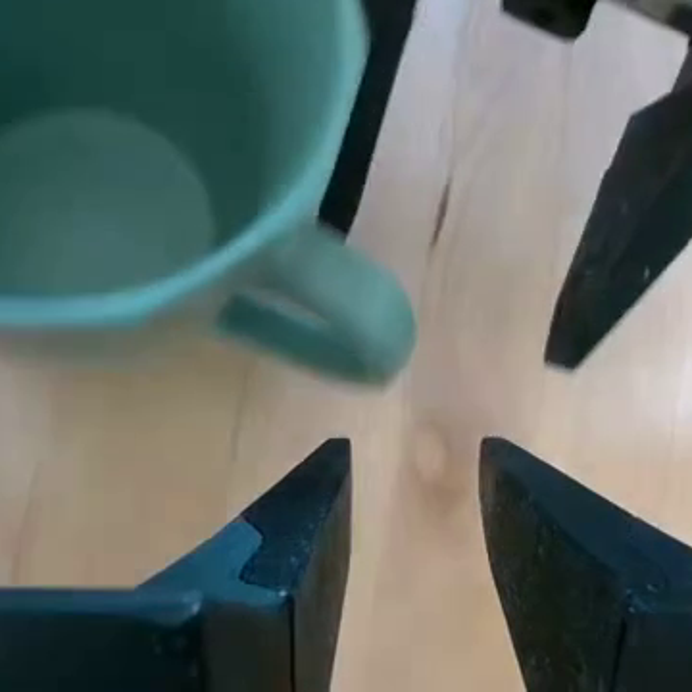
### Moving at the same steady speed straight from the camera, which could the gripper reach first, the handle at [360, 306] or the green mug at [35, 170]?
the handle

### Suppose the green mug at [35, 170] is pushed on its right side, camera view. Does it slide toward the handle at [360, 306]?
no

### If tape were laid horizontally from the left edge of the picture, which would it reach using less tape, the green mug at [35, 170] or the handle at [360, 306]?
the green mug

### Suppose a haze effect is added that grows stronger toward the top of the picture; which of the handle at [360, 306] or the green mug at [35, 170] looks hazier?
the green mug

